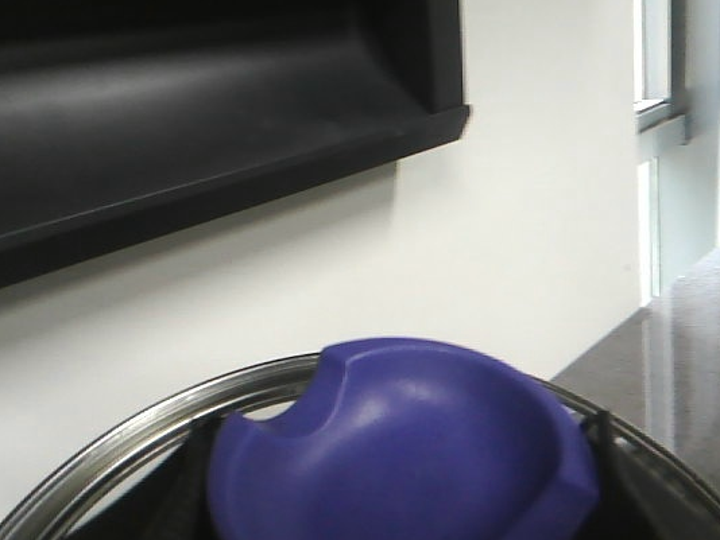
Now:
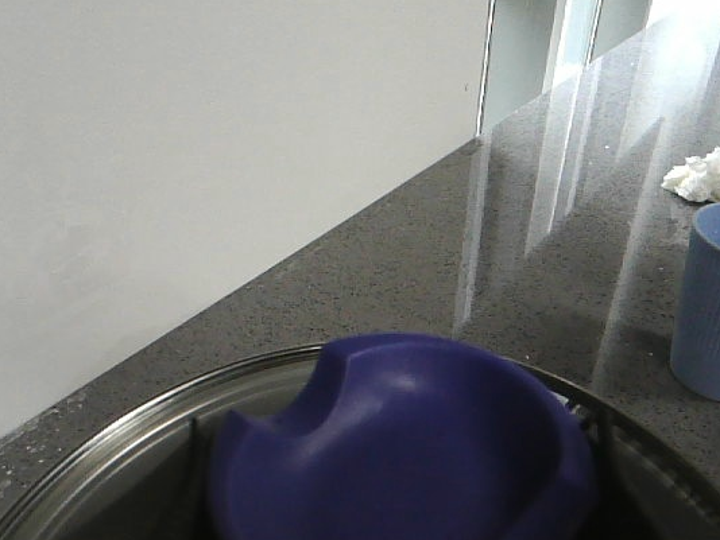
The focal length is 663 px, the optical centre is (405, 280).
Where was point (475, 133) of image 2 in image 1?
[642, 305]
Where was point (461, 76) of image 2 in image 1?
[621, 261]
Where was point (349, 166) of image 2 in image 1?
[529, 351]
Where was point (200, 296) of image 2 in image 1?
hidden
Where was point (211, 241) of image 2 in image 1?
hidden
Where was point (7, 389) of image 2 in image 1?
out of view
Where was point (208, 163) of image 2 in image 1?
hidden
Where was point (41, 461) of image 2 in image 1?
out of view
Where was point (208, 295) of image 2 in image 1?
hidden
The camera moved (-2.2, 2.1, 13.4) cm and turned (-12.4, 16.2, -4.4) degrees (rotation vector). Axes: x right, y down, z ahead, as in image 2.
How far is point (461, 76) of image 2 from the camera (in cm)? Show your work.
In image 1: (621, 261)
Lens distortion: small
Corrected for the turn = (621, 261) rotated by (12.4, -16.2, 4.4) degrees = (435, 127)
Shift in y = 127 − 76 = 51 px
Pixels from centre = 127 − 280 = -153 px
Depth = (focal length × move down − pixels from centre × move ahead) ÷ shift = (663 × 2.1 − (-153) × 13.4) ÷ 51 = (1392.3 − (-2050.2)) ÷ 51 = 3442.5 ÷ 51 = 67.5 cm
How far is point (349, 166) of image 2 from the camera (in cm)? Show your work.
In image 1: (529, 351)
Lens distortion: small
Corrected for the turn = (529, 351) rotated by (12.4, -16.2, 4.4) degrees = (339, 208)
Shift in y = 208 − 166 = 42 px
Pixels from centre = 208 − 280 = -72 px
Depth = (focal length × move down − pixels from centre × move ahead) ÷ shift = (663 × 2.1 − (-72) × 13.4) ÷ 42 = (1392.3 − (-964.8)) ÷ 42 = 2357.1 ÷ 42 = 56.1 cm
